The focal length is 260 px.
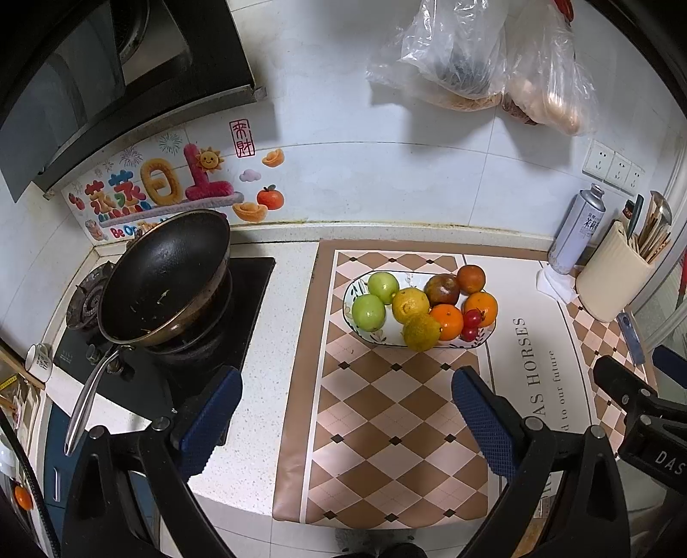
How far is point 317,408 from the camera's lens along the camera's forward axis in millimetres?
367

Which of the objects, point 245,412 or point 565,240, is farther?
point 565,240

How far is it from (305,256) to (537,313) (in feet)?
1.70

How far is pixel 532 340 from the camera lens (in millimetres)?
405

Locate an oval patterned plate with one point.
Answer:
(350, 295)

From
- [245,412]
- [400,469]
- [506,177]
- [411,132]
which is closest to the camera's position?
[400,469]

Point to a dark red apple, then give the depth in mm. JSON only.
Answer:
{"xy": [442, 289], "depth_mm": 420}

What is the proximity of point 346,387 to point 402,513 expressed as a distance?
216mm

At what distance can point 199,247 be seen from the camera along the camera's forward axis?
47.2 centimetres

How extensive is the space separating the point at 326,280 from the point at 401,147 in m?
0.30

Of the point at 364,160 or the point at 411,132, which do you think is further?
the point at 364,160

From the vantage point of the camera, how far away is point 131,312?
1.305ft

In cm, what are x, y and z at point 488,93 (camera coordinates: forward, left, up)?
(26.5, -21.4, 29.4)

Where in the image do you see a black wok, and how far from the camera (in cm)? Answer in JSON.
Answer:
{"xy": [165, 279], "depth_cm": 46.6}

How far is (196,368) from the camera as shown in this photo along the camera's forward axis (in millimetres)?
405

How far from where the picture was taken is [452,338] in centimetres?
39.5

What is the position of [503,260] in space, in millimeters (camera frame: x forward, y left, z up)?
(537, -372, 72)

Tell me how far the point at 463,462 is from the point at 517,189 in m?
0.53

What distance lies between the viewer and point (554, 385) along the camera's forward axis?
1.122 ft

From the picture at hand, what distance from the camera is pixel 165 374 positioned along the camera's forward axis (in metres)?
0.40
